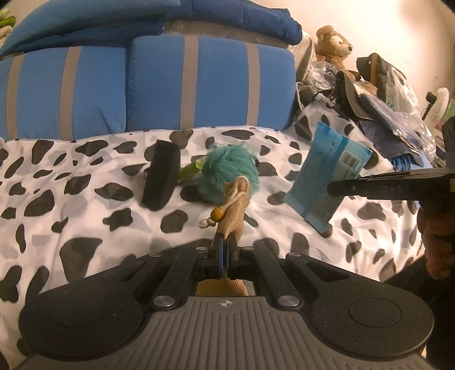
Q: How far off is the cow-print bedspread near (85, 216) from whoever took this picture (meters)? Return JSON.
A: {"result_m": 0.325}
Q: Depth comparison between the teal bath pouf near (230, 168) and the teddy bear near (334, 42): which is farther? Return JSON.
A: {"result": "teddy bear"}
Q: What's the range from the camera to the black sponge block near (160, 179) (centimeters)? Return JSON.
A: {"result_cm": 37.8}
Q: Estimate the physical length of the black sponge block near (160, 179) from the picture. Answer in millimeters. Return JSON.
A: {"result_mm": 130}
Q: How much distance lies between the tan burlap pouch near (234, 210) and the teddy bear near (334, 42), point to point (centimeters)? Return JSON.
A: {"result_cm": 111.3}
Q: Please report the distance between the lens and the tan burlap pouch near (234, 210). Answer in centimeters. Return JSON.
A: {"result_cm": 15.3}
